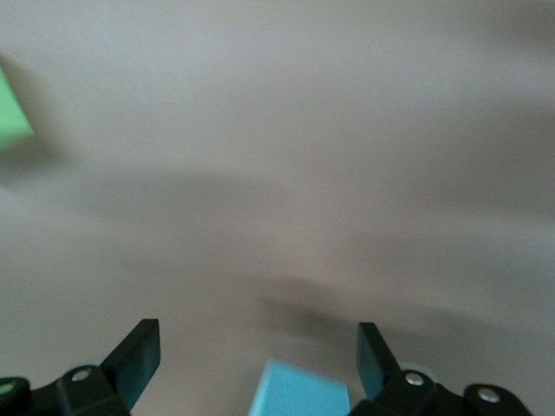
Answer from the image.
**From the camera's view, is my hand to the left of the light blue block at (290, 390)? Answer yes or no.**
Yes.

**In the photo, is the green block at (16, 129) further right or further left than the light blue block at (290, 390)?**
Left.

**Should the light blue block at (290, 390) go down or up in the frame in order to reach the green block at (16, 129)?**
Up.

